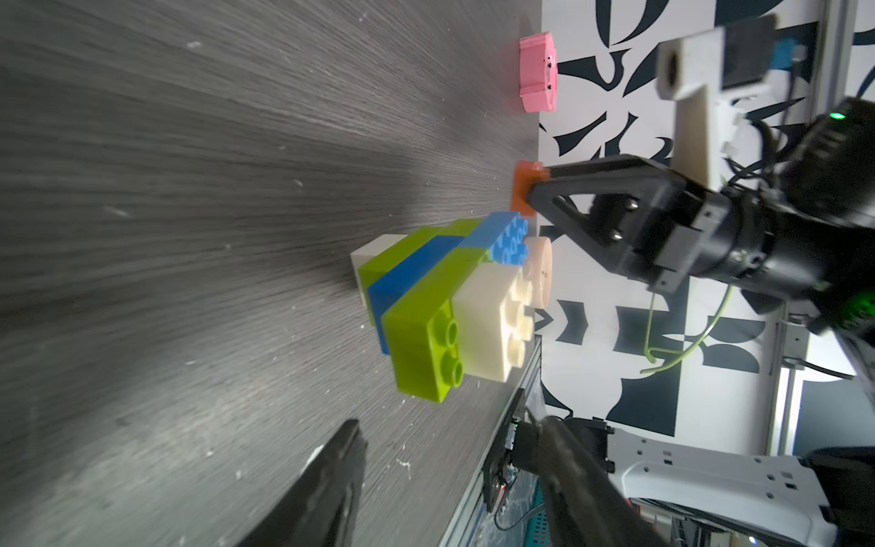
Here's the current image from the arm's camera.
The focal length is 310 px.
- A robot ignoring depth compares the image sizes of the top blue brick at (499,234) and the lime green brick at (420,329). Would it overestimate or underestimate the true size of the top blue brick at (499,234) relative to the lime green brick at (420,329)?
- Underestimate.
- Trimming the image upward from its lower edge, which of the lime green brick at (420,329) or the top blue brick at (499,234) is the last to be trimmed off?
- The top blue brick.
- Suppose the gripper picks items starting from the bottom of the frame and working up. Which of the top blue brick at (499,234) or the lime green brick at (420,329) does it pick first?
- The lime green brick.
